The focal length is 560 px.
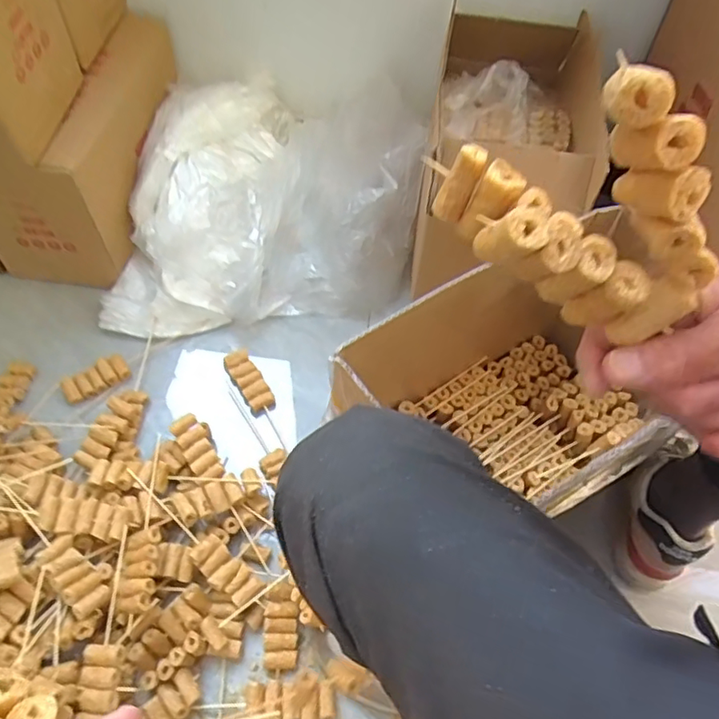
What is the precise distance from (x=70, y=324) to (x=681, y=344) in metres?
0.83

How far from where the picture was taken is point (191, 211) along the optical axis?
0.79 metres

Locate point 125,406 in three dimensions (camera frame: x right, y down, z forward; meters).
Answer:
(-0.318, 0.064, 0.766)

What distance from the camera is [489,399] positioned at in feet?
2.37

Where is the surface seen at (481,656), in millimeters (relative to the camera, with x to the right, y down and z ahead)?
(56, 136, 258)

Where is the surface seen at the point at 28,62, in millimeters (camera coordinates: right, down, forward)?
(-385, -345, 658)

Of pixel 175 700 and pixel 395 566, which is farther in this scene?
pixel 175 700

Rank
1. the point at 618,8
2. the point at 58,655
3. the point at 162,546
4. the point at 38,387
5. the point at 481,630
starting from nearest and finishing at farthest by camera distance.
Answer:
the point at 481,630 < the point at 58,655 < the point at 162,546 < the point at 38,387 < the point at 618,8

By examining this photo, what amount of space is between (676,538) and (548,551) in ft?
1.47

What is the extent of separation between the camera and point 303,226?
0.90 meters

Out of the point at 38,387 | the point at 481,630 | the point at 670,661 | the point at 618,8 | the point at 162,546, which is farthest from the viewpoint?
the point at 618,8

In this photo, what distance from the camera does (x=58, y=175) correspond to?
713mm

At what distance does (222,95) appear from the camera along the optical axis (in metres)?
0.90

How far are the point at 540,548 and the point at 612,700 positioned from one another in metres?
0.07

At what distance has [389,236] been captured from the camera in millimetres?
875

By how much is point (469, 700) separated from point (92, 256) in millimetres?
786

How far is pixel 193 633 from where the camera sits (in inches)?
24.63

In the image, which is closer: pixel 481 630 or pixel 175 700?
pixel 481 630

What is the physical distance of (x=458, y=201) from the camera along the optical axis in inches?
11.32

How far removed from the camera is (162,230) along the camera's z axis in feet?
2.58

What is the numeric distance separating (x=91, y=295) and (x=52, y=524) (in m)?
0.38

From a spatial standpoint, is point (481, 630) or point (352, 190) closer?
point (481, 630)

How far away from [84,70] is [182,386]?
79.9 cm
